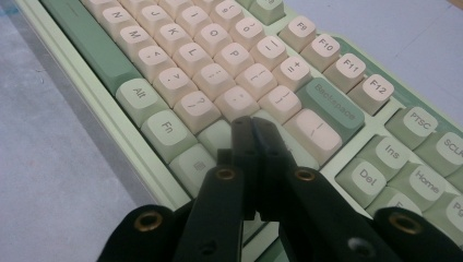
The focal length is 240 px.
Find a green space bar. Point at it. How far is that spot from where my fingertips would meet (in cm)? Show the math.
Where the fingertips would meet: pixel (249, 144), depth: about 11.2 cm
Green space bar: pixel (111, 66), depth: about 12.0 cm
Forward = object depth - fingertip depth = 12.0 - 11.2 = 0.8 cm
Right of the fingertips: about -6.9 cm
Down from the fingertips: about -4.0 cm
Distance = sqrt(forward^2 + right^2 + down^2) = sqrt(0.8^2 + (-6.9)^2 + (-4.0)^2) = 8.0 cm
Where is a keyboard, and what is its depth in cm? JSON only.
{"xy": [177, 66], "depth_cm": 13.2}
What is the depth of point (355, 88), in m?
0.133
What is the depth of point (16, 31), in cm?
15.5
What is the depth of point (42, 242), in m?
0.103
